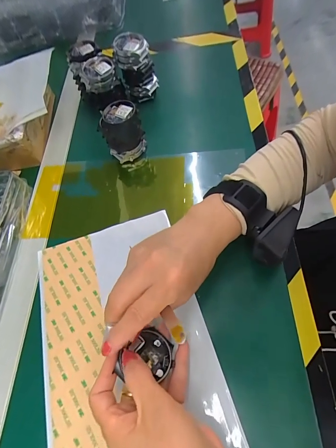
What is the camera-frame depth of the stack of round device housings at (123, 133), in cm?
38.2
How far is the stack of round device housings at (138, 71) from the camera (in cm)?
42.8
